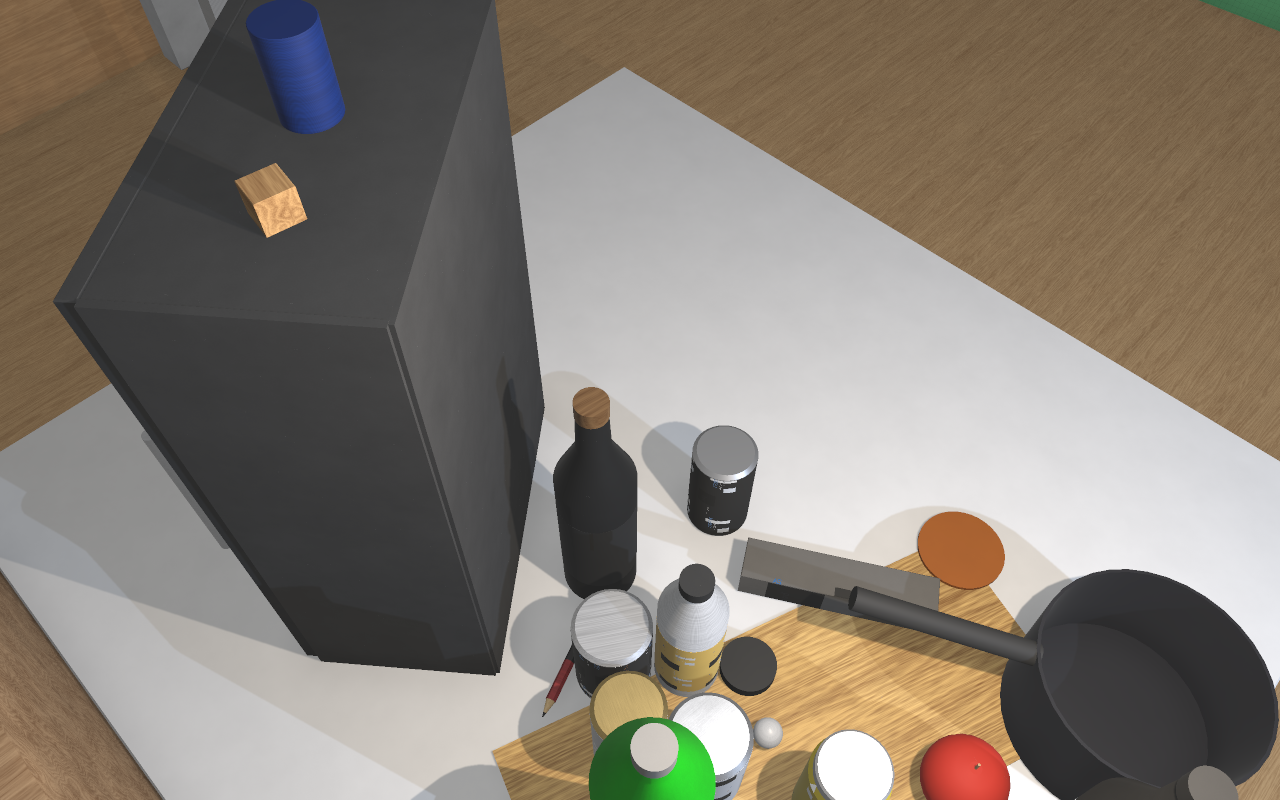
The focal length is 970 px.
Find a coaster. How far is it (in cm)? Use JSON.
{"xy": [961, 550], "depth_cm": 103.2}
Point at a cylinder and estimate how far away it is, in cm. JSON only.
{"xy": [296, 65], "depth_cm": 58.2}
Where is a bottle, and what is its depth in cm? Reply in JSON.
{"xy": [596, 502], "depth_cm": 84.4}
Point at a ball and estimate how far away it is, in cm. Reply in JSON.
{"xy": [768, 733], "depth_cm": 89.5}
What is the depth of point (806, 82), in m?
2.56
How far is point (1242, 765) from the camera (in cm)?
82.9
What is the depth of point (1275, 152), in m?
2.41
